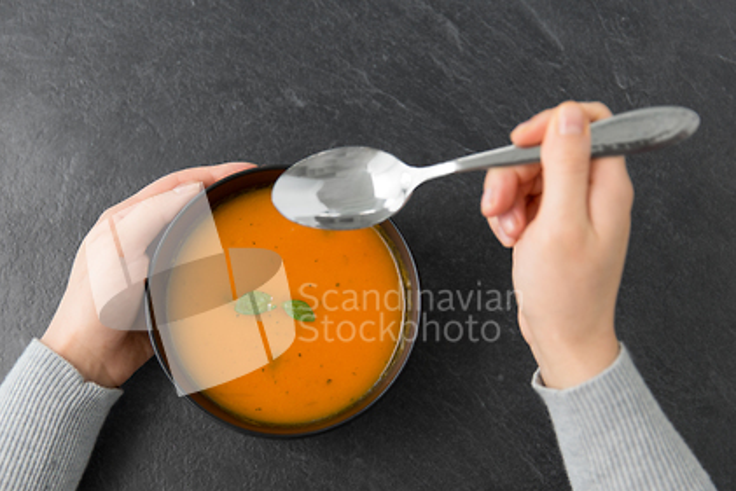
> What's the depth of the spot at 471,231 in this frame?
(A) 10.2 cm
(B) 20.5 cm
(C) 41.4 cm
C
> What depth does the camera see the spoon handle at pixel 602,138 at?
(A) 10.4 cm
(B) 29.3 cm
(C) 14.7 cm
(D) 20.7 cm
B
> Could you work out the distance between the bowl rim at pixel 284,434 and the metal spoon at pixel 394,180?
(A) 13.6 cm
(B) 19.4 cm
A
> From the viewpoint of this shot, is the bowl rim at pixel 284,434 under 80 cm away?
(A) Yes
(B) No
A
